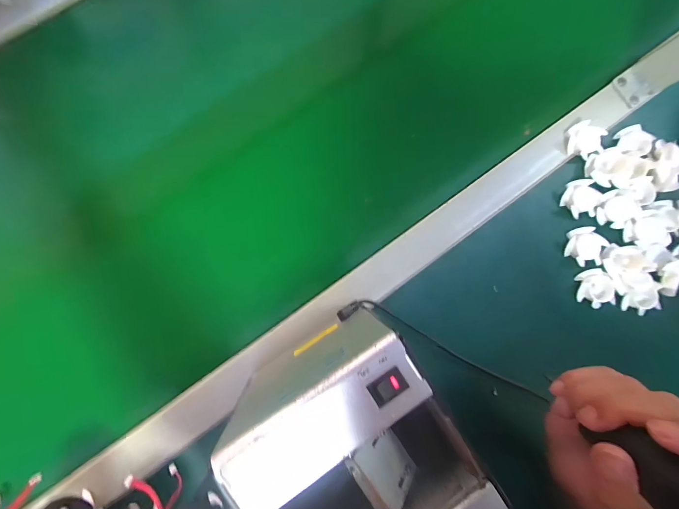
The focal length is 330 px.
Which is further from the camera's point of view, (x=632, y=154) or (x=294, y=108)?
(x=294, y=108)

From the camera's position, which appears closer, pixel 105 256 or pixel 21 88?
pixel 21 88

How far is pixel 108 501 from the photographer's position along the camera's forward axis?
12.04 inches

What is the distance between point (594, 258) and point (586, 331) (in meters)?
0.089

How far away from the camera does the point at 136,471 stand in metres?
0.298

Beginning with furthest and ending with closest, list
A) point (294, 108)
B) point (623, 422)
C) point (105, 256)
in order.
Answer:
1. point (294, 108)
2. point (105, 256)
3. point (623, 422)

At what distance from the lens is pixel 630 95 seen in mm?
367

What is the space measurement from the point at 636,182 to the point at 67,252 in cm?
68.1

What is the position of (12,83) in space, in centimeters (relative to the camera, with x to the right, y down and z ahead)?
(-36.6, -19.2, 36.2)

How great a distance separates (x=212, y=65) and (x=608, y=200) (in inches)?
25.80

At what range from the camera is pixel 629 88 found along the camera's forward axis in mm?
363

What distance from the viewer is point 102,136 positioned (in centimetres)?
46.4

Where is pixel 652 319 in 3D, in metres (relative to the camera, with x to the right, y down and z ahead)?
(0.333, 0.069, 0.349)

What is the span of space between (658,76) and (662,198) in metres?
0.135

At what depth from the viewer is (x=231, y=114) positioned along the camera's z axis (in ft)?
2.169

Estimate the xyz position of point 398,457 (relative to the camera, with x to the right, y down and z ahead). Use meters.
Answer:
(0.039, 0.133, 0.217)

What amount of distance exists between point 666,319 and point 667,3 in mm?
675

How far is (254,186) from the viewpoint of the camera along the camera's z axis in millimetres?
719

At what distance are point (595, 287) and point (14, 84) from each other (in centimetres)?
67.8

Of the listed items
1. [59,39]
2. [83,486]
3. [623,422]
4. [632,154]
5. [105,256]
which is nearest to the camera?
[623,422]

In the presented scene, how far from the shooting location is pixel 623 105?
1.193ft

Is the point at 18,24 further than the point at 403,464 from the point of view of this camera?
Yes

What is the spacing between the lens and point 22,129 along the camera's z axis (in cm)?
38.4
